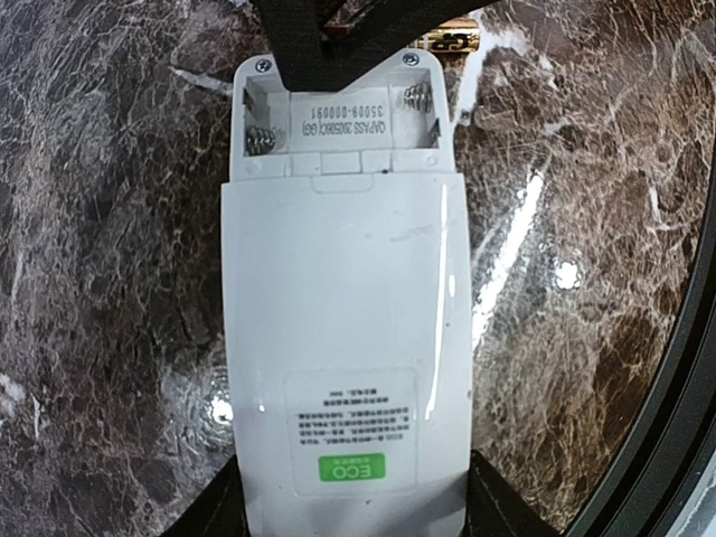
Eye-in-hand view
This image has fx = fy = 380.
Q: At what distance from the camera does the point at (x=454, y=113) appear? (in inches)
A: 3.8in
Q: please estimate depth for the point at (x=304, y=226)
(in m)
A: 0.081m
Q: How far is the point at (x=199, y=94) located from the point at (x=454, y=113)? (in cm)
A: 7.3cm
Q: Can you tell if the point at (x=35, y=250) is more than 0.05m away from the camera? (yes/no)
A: yes
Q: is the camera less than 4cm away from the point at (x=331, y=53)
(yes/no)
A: no
